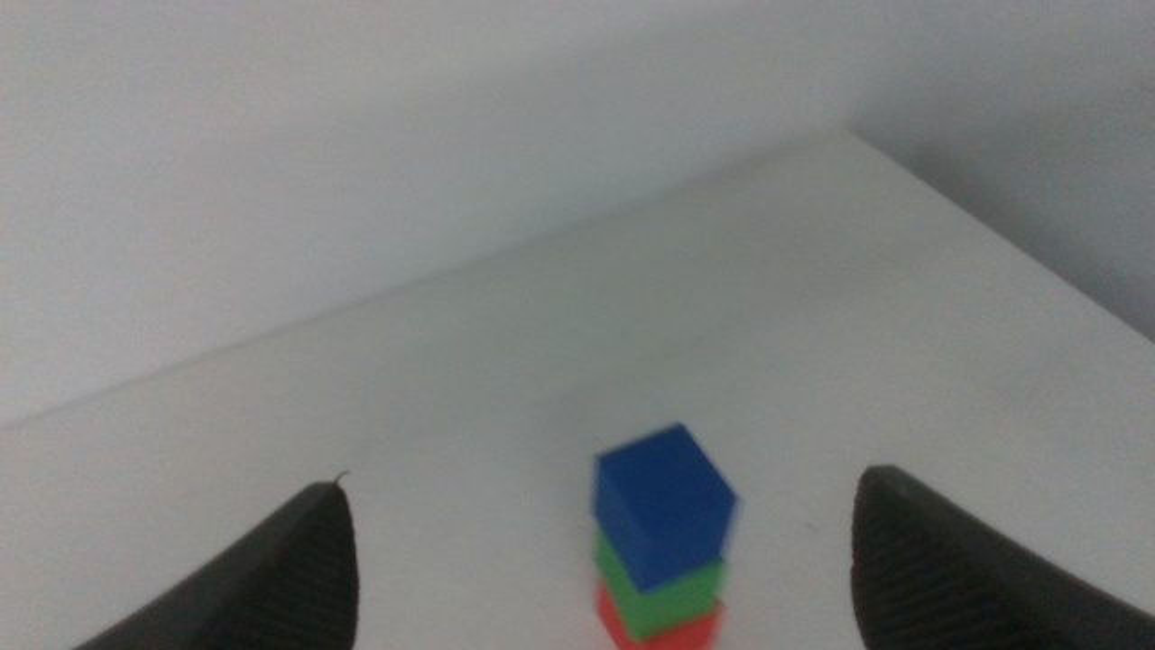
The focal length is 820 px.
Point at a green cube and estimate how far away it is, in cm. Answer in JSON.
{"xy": [659, 607], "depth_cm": 42.4}
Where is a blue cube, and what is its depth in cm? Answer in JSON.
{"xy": [663, 495], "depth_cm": 38.3}
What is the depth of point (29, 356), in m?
0.565
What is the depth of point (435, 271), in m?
0.731
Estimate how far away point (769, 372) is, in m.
0.647
